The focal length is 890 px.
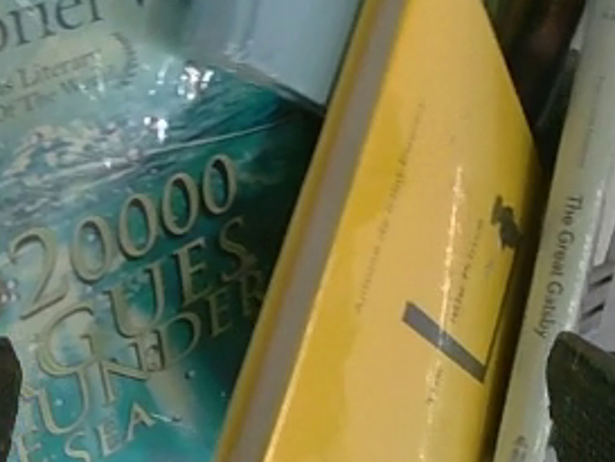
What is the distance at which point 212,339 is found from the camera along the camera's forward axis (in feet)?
0.742

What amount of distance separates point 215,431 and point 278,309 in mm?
61

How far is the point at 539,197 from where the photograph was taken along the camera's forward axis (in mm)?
363

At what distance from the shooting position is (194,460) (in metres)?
0.238

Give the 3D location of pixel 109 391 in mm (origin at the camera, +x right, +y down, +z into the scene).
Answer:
(-46, 37, 204)

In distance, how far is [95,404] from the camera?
20.2 centimetres

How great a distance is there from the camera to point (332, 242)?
0.647ft

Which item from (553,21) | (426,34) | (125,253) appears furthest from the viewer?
(553,21)

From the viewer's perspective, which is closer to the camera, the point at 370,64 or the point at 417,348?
the point at 370,64

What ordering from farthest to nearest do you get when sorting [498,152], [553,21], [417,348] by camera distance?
[553,21], [498,152], [417,348]

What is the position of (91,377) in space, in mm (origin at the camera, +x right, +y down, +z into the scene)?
(-49, 33, 198)

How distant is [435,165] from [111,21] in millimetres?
105

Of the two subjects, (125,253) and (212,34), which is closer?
(212,34)

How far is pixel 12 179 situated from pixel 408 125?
99 millimetres

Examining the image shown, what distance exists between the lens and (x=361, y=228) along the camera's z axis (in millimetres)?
207

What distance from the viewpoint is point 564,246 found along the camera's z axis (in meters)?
0.354

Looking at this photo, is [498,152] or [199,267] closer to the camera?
[199,267]

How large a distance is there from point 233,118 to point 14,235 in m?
0.059

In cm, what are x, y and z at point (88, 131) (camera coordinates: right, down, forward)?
(-4.4, -2.0, 17.5)

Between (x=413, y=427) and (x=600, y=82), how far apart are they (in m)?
0.176

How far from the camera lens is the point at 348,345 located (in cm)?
21.2

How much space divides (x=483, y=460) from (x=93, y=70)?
0.242m

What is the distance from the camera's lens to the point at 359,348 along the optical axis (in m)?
0.218
